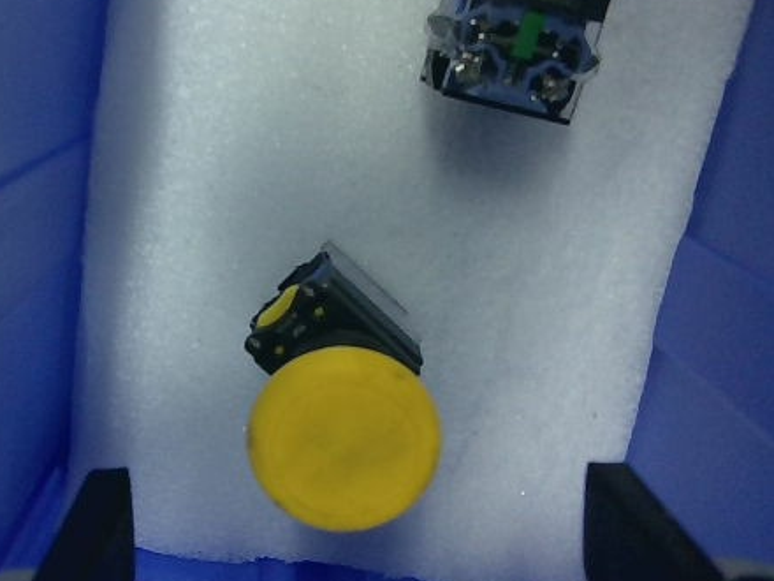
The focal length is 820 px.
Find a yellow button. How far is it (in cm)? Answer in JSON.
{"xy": [345, 426], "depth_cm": 15.9}
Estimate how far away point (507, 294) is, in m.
0.234
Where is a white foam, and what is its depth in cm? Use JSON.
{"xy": [271, 127], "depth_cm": 22.4}
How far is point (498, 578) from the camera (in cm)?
25.3
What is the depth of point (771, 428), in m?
0.184
